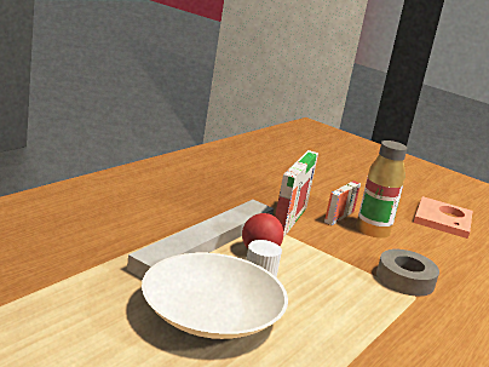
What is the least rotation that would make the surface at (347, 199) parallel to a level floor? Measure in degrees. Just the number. 89
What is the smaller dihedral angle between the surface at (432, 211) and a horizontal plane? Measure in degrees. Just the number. 1
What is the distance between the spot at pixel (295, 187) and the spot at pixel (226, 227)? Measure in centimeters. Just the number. 9
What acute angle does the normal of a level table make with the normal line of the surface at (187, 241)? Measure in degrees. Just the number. 0
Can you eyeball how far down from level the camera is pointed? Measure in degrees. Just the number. 22
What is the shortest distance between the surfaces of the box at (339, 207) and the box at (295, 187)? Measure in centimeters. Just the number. 3
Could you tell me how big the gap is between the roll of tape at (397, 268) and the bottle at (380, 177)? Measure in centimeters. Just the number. 6
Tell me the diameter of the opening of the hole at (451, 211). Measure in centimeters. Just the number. 3
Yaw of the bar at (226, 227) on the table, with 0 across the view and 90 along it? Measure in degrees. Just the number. 55
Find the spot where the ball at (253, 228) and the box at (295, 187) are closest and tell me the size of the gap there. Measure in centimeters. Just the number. 2
